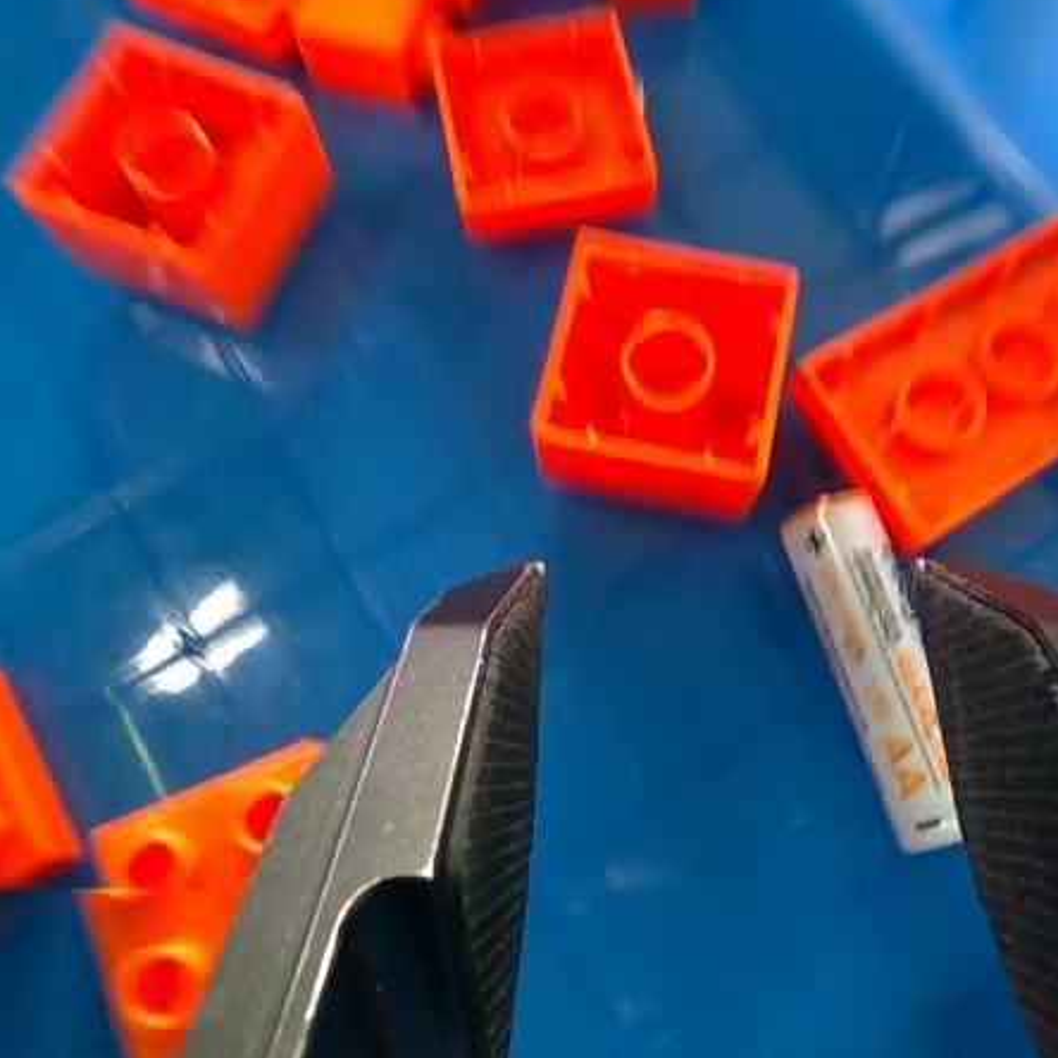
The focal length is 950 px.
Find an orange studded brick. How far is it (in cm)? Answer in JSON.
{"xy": [663, 372], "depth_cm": 14.3}
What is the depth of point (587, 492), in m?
0.150
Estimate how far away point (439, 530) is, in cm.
15.0
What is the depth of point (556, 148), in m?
0.160
